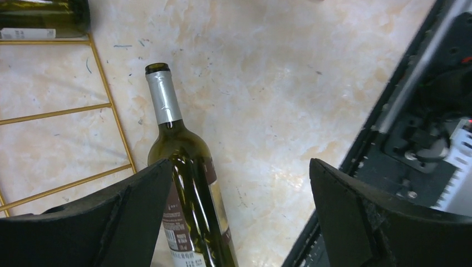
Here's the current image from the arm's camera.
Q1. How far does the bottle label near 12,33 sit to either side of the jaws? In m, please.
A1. 0.235 to the left

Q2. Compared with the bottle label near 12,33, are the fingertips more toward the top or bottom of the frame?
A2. bottom

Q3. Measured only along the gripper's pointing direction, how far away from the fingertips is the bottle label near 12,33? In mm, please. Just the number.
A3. 156

